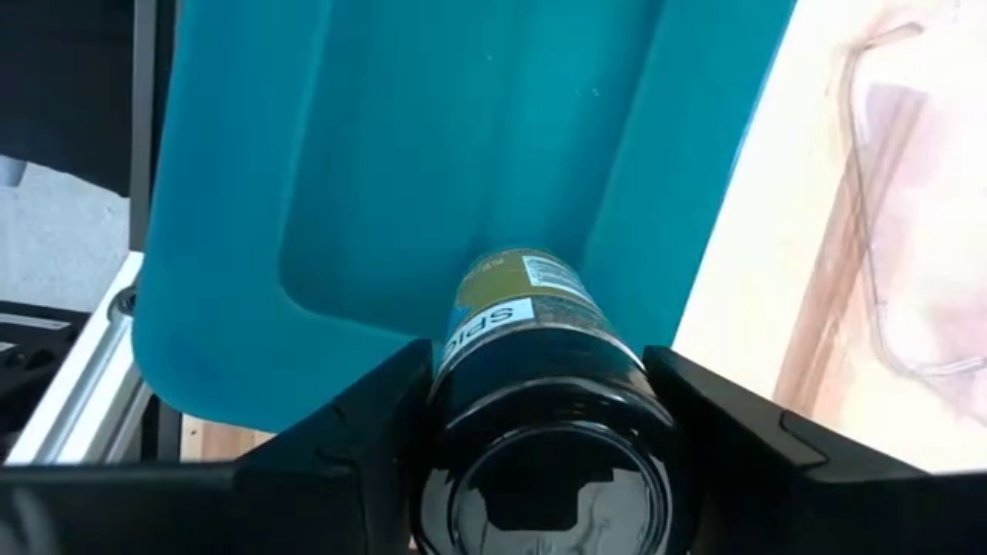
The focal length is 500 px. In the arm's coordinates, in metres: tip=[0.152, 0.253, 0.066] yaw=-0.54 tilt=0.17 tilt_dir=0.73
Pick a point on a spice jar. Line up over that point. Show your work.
Spice jar: pixel (517, 309)
Spot straight below the gripper: (542, 364)
Error right in the picture ≈ -0.006 m
Error up in the picture ≈ 0.014 m
Picture right, in the arm's axes = (cos(yaw), sin(yaw)) = (cos(-0.54), sin(-0.54)) = (0.858, -0.514)
Picture up, in the arm's axes = (-sin(yaw), cos(yaw)) = (0.514, 0.858)
Move = error right * picture right + error up * picture up = -0.006 * (0.858, -0.514) + 0.014 * (0.514, 0.858) = (0.002, 0.015) m
Target = tip + move = (0.152, 0.253) + (0.002, 0.015) = (0.154, 0.268) m
Length of the move = sqrt(0.002^2 + 0.015^2) = 0.015 m
Lined up to begin with (within 0.02 m)? 0.015 < 0.02, so yes
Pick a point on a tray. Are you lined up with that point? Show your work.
Tray: pixel (448, 139)
Spot straight below the gripper: (542, 364)
Error right in the picture ≈ -0.022 m
Error up in the picture ≈ 0.053 m
Picture right, in the arm's axes = (cos(yaw), sin(yaw)) = (cos(-0.54), sin(-0.54)) = (0.858, -0.514)
Picture up, in the arm's axes = (-sin(yaw), cos(yaw)) = (0.514, 0.858)
Move = error right * picture right + error up * picture up = -0.022 * (0.858, -0.514) + 0.053 * (0.514, 0.858) = (0.008, 0.057) m
Target = tip + move = (0.152, 0.253) + (0.008, 0.057) = (0.160, 0.310) m
Length of the move = sqrt(0.008^2 + 0.057^2) = 0.058 m
Lined up (within 0.02 m)? 0.058 >= 0.02, so no
